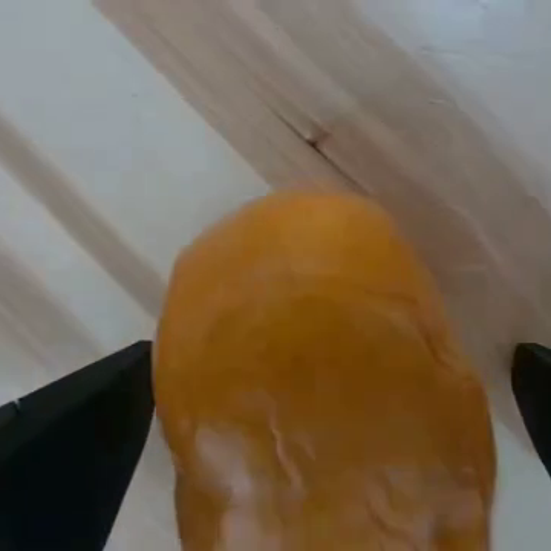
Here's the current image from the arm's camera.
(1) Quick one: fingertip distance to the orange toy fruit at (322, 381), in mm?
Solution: 34
